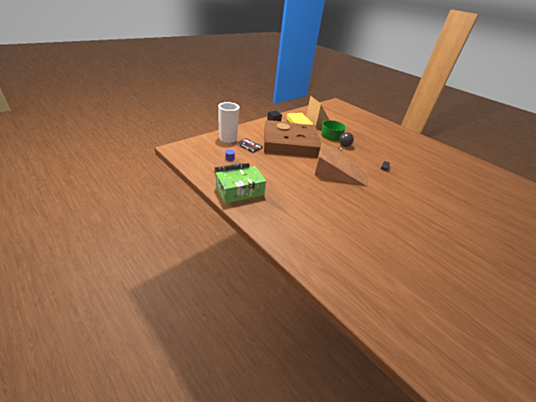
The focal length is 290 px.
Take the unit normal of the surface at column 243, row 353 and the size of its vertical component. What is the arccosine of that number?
About 0°
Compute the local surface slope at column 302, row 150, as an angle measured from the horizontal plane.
About 89°
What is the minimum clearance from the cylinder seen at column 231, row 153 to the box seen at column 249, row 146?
About 70 millimeters
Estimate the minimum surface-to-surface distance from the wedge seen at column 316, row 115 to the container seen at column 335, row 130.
About 22 millimeters
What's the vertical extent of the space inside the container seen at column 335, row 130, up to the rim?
About 47 millimeters
